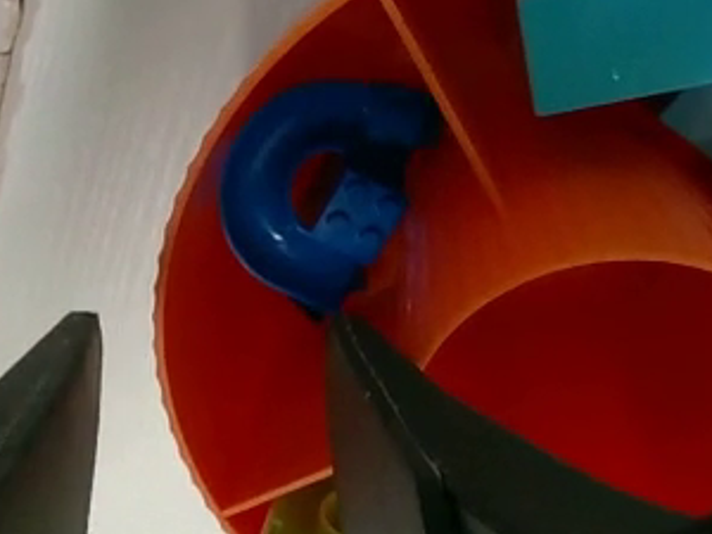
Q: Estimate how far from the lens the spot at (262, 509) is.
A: approximately 7.1 inches
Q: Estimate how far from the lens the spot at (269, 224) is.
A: approximately 7.8 inches
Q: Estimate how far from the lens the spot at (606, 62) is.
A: approximately 5.9 inches
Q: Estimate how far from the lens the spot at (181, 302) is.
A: approximately 7.0 inches
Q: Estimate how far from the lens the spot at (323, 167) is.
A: approximately 8.2 inches
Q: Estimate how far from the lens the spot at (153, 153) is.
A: approximately 9.7 inches
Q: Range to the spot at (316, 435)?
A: approximately 7.1 inches
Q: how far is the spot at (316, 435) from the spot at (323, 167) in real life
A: approximately 2.4 inches
